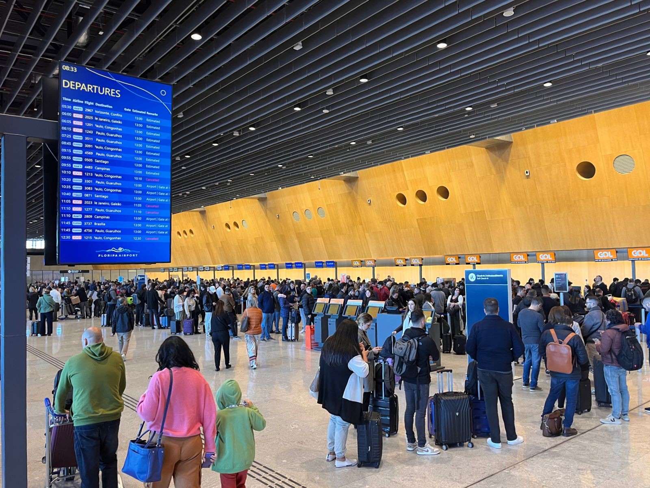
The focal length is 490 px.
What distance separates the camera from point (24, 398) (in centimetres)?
317

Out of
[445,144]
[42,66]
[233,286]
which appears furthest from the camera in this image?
[233,286]

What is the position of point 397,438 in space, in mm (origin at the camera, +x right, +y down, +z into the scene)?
(820, 2207, 5605)

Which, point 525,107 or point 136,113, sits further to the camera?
point 525,107

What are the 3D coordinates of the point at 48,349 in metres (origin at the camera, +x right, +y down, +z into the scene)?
(-7.25, 2.77, 12.91)

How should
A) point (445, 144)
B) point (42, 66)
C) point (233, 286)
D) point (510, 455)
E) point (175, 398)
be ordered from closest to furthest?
point (175, 398)
point (510, 455)
point (42, 66)
point (445, 144)
point (233, 286)

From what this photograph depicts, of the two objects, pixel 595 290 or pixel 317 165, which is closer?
pixel 595 290

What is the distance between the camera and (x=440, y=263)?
23.0 meters

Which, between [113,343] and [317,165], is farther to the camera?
[317,165]

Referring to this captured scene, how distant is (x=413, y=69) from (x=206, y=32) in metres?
3.98

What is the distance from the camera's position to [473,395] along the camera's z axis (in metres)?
5.74

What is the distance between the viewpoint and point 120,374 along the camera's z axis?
393cm

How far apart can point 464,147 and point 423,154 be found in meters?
1.80

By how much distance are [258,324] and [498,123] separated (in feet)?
33.7

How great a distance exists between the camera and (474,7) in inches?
292

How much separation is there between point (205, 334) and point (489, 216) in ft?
41.2

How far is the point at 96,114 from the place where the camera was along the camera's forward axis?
3584mm

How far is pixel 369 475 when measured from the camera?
4562 millimetres

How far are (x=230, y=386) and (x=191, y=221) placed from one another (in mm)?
37960

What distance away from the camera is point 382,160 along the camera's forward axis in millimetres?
21062

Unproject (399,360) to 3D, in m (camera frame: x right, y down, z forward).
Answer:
(0.75, 1.17, 4.92)

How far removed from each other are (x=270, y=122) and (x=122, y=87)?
9880 millimetres

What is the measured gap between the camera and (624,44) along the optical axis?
8.65 meters
